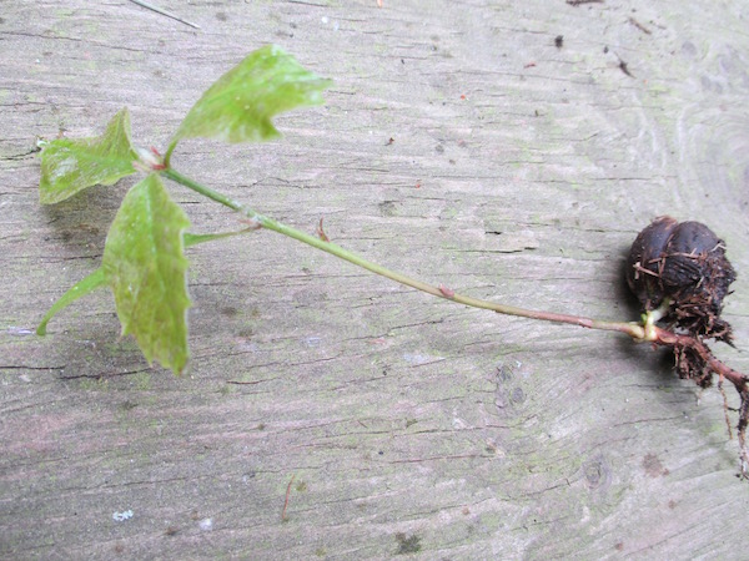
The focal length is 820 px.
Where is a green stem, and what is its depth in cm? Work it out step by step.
Location: (397, 276)
Opposite edges: (161, 171), (641, 339)
Apparent size = sqrt((641 - 161)^2 + (339 - 171)^2) = 509 px
Real size: about 9.6 cm
Distance = focal length * real size / apparent size = 820 * 9.6 / 509 = 15.5 cm
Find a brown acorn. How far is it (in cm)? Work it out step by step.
Location: (682, 274)
Opposite edges: (649, 225), (725, 340)
Apparent size = sqrt((725 - 649)^2 + (340 - 225)^2) = 138 px
Real size: about 3.1 cm
Distance = focal length * real size / apparent size = 820 * 3.1 / 138 = 18.4 cm
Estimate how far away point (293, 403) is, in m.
0.166
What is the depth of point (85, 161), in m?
0.151
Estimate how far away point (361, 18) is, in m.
0.188
